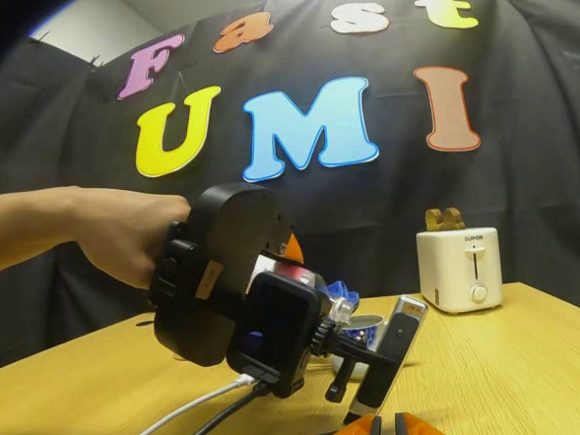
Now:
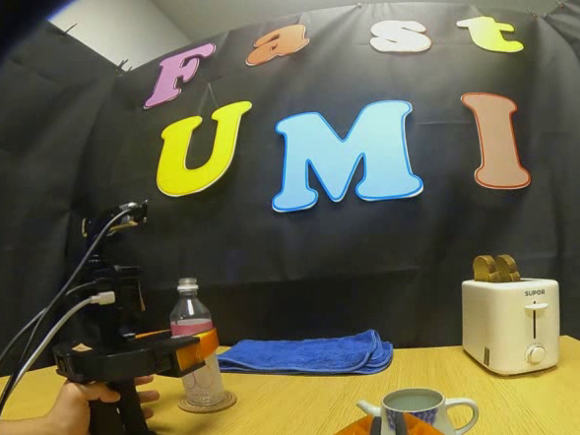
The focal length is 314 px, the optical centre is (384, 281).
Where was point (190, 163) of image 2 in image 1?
[166, 146]
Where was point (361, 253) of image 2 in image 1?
[325, 214]
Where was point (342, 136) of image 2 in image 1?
[304, 111]
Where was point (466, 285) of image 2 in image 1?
[419, 237]
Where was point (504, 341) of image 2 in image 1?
[450, 283]
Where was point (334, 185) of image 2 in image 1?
[298, 155]
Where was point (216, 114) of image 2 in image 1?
[187, 100]
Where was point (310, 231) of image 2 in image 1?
[279, 197]
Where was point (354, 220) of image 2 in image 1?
[319, 185]
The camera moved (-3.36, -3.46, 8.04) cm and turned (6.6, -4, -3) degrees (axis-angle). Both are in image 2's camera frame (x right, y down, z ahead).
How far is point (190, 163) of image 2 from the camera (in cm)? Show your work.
Same point in image 1: (166, 146)
Lens distortion: too large to triangulate
Estimated depth ≈ 67.6 cm
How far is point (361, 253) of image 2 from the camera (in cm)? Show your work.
Same point in image 1: (325, 214)
Lens distortion: too large to triangulate
Estimated depth ≈ 68.3 cm
